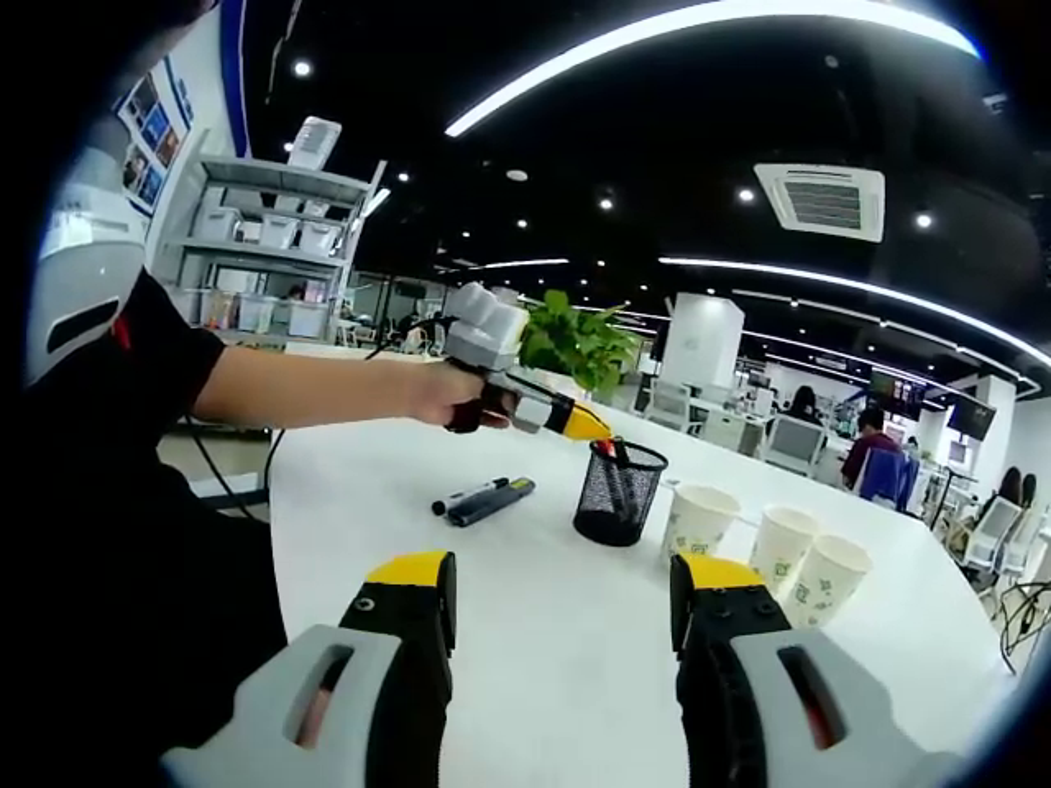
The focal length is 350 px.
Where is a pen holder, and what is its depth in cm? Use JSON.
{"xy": [618, 491], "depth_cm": 33.9}
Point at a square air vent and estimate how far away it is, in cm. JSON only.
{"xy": [815, 197], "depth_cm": 158.1}
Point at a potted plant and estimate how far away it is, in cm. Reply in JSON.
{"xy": [582, 345], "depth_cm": 77.6}
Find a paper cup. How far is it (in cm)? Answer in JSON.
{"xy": [702, 516], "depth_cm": 28.5}
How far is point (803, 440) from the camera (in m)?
2.072
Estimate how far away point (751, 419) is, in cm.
303.5
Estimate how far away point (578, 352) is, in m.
0.792
